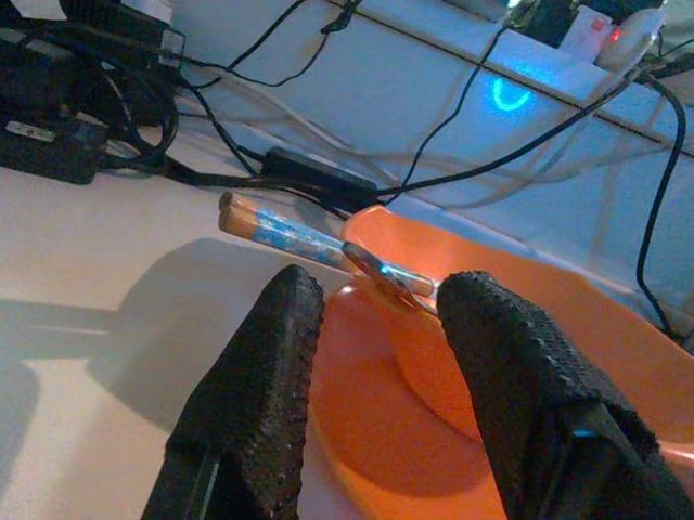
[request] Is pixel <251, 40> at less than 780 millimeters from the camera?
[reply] Yes
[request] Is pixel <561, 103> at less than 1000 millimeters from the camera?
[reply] Yes
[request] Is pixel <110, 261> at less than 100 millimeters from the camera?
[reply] No
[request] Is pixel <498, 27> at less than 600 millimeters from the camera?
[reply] Yes
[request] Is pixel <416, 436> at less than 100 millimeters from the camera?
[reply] No
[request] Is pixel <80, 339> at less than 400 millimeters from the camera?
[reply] Yes
